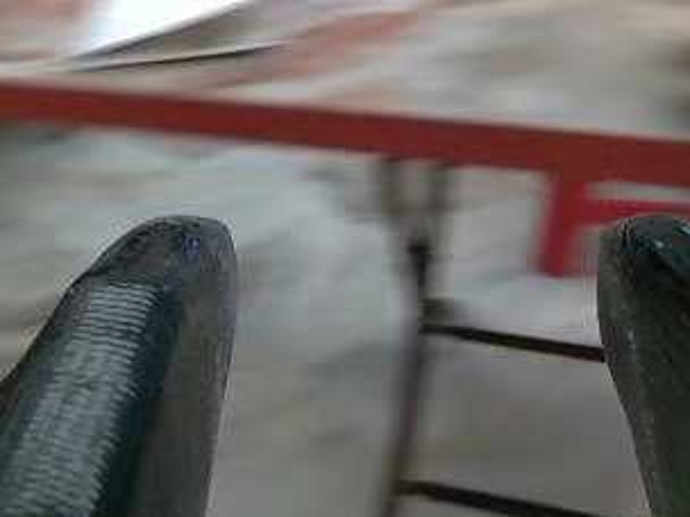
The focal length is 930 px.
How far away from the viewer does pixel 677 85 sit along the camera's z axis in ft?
0.99

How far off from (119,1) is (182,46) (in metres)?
0.06

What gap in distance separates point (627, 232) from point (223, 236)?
0.04 metres

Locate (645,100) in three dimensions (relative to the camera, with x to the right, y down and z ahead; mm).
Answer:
(97, -51, 293)

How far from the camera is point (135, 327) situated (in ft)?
0.23

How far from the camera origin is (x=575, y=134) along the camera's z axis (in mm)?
294

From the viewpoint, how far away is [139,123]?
1.146 feet

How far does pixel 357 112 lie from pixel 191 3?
11.5cm

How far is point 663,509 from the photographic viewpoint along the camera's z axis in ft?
0.28

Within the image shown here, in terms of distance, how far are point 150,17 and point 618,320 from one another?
316mm

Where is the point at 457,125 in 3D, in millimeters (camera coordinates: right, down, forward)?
(38, -45, 307)

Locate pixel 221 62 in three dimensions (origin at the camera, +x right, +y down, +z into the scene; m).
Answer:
(-0.047, -0.075, 0.345)

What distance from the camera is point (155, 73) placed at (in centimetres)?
34.5

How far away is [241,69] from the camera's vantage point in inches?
13.34

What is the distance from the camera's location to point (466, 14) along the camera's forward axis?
36.2 centimetres

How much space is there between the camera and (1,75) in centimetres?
35.7

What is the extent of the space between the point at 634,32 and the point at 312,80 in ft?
0.41
